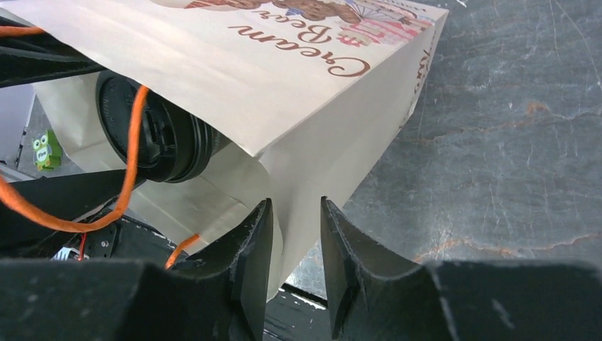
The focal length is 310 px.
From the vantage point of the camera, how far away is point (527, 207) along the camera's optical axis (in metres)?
0.30

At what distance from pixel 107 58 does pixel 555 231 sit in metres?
0.39

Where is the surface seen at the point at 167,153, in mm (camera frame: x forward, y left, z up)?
(187, 81, 11)

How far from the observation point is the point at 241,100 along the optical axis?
0.13 metres

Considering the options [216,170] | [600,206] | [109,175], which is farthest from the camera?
[600,206]

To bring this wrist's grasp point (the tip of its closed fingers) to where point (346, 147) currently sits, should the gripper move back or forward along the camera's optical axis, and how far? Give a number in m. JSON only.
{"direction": "forward", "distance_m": 0.037}

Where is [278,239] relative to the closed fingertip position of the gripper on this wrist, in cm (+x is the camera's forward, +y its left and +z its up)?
(0.2, 0.9, -1.7)

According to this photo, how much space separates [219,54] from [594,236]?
0.36m

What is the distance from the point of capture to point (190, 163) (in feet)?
0.63

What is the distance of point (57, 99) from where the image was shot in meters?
0.23

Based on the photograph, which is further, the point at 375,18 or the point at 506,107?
the point at 506,107

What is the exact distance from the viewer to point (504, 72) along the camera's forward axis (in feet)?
1.05

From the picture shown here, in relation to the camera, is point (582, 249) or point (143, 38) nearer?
point (143, 38)

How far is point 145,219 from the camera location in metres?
0.22

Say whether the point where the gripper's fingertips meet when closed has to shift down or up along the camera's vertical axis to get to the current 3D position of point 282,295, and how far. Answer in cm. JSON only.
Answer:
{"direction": "down", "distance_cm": 14.2}

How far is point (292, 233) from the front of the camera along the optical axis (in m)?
0.16

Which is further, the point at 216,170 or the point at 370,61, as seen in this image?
the point at 216,170

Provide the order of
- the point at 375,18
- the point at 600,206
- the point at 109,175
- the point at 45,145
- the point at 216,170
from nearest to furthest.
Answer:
the point at 109,175
the point at 375,18
the point at 216,170
the point at 600,206
the point at 45,145

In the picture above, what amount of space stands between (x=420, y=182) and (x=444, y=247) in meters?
0.07

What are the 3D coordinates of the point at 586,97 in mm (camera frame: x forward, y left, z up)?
(295, -278, 72)

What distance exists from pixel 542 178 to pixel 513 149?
1.51 inches

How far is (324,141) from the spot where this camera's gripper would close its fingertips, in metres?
0.04

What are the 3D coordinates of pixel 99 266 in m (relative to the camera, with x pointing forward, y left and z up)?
(0.034, 0.022, -0.010)

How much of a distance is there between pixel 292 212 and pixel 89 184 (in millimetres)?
138

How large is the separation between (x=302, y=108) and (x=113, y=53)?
0.300 feet

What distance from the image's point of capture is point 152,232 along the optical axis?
47.7cm

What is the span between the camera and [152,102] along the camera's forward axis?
0.17 meters
